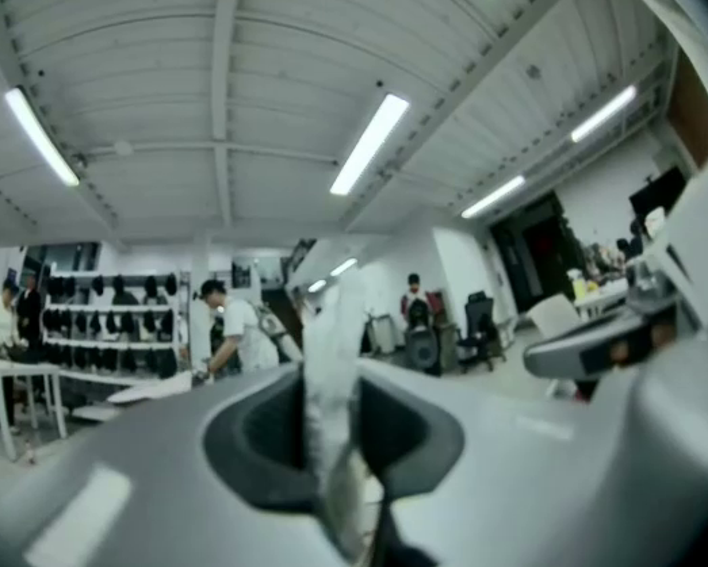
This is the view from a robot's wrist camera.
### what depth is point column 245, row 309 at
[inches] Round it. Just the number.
59

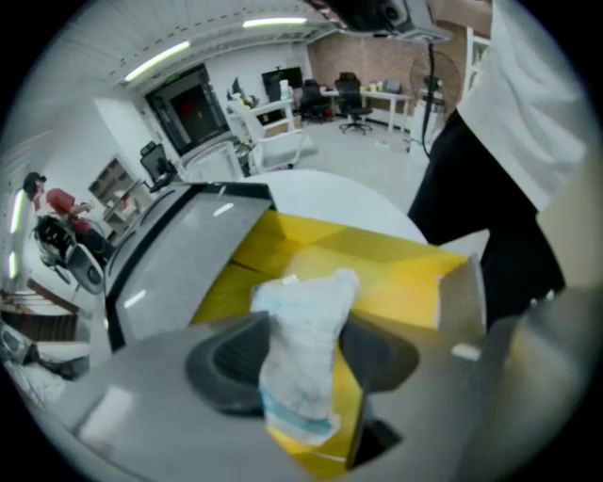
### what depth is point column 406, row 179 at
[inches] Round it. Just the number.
53

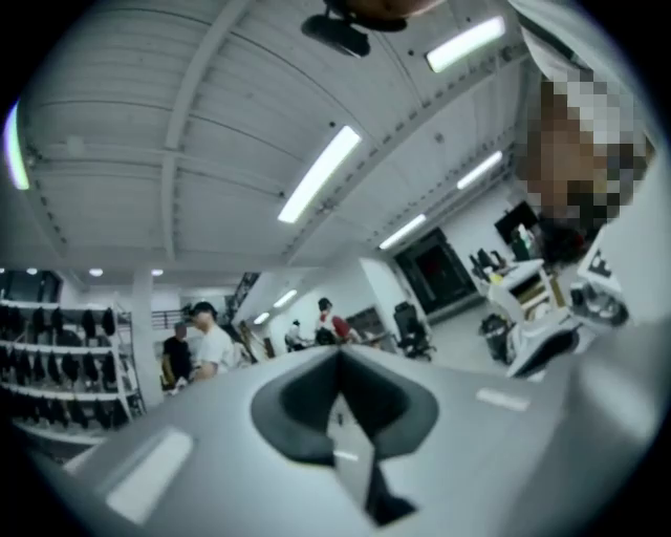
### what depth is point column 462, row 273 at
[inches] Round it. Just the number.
202

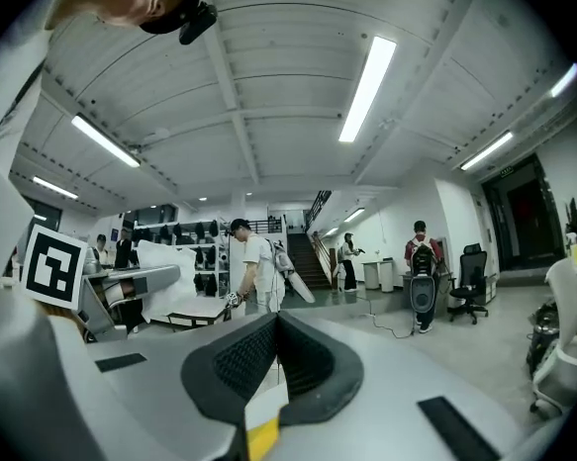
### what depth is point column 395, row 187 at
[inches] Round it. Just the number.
118

